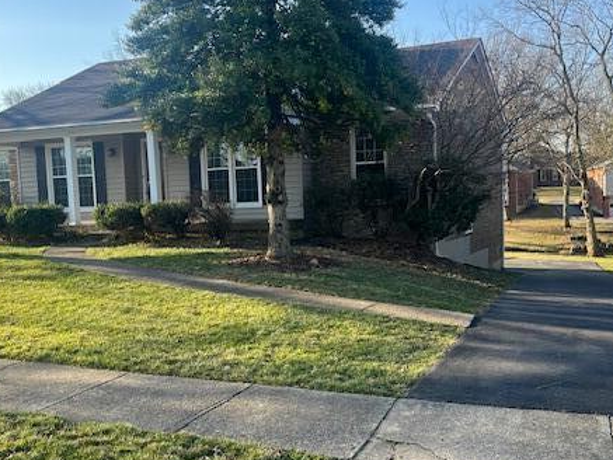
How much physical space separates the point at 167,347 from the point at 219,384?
5.06ft

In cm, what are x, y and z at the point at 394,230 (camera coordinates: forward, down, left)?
(1608, 2, -222)

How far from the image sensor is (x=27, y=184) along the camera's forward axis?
69.0ft

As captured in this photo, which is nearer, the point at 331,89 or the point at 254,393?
the point at 254,393

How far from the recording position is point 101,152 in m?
20.1

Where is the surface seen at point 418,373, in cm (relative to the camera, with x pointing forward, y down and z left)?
(623, 141, -110)

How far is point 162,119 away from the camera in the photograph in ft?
39.9

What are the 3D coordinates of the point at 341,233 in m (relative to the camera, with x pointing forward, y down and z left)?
(16.78, 0.10, -0.92)

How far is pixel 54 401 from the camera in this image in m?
5.40

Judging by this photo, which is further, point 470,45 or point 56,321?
point 470,45

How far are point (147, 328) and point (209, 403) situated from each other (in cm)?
289

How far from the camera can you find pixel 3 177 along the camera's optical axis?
22.2 metres

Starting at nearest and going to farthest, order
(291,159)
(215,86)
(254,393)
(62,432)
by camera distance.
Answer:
1. (62,432)
2. (254,393)
3. (215,86)
4. (291,159)

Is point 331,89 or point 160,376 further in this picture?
point 331,89

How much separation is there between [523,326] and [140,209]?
1022 cm

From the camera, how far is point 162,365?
650 centimetres

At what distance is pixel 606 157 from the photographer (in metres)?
36.5

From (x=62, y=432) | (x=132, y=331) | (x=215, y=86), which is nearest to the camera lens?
(x=62, y=432)

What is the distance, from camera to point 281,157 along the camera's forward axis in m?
12.8

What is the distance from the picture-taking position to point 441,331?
26.9 ft

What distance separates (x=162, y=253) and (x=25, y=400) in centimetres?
857

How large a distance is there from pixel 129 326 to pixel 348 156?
10381mm

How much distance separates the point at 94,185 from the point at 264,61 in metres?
10.9
